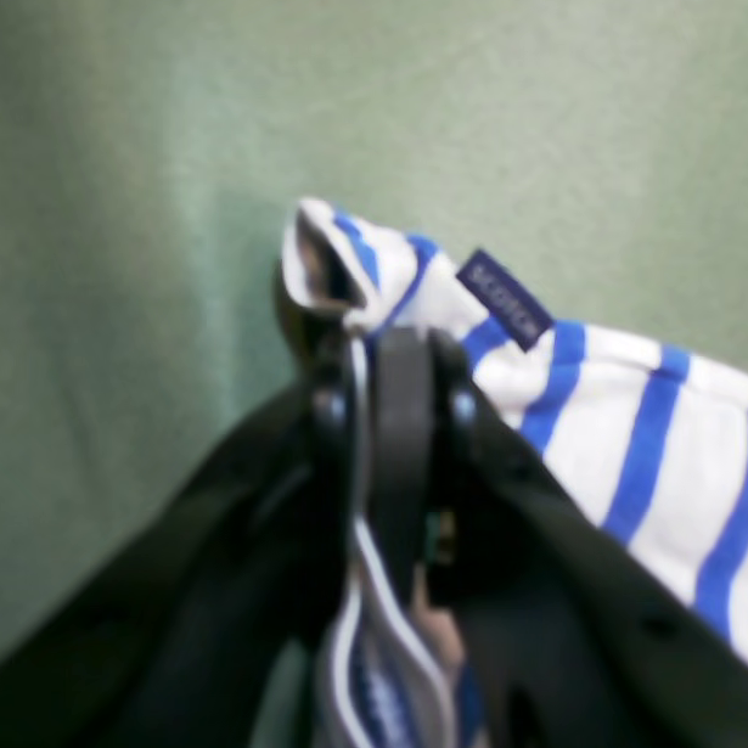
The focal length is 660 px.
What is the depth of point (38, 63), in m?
0.135
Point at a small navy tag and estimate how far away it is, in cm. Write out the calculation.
Location: (504, 299)
Edge pixels: (468, 258), (540, 336)
Span in the image = √((540 - 468)² + (336 - 258)²) = 106 px
Real span ≈ 2.0 cm
Depth = focal length × real span / span in the image = 660 × 2.0 / 106 = 12.5 cm
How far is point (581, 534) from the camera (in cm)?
7.6
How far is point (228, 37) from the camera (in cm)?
13.8
